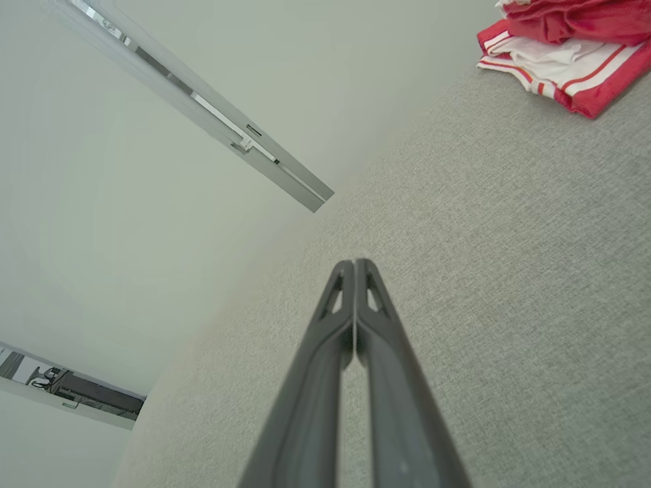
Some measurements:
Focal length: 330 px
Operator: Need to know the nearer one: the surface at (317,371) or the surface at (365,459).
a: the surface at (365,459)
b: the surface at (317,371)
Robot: b
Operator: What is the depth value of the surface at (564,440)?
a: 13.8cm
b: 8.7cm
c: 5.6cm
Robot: a
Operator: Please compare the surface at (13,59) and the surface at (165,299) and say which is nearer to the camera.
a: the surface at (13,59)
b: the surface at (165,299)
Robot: a
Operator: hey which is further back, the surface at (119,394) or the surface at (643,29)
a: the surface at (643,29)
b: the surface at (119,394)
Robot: b
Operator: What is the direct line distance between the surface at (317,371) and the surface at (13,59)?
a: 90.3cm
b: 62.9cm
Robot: a
